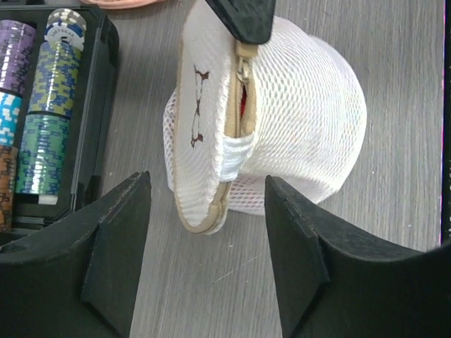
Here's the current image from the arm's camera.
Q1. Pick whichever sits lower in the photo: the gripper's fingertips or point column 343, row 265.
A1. point column 343, row 265

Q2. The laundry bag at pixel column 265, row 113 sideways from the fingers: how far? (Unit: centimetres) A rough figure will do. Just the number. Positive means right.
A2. +3

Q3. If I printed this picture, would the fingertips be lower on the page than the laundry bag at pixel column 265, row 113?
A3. yes

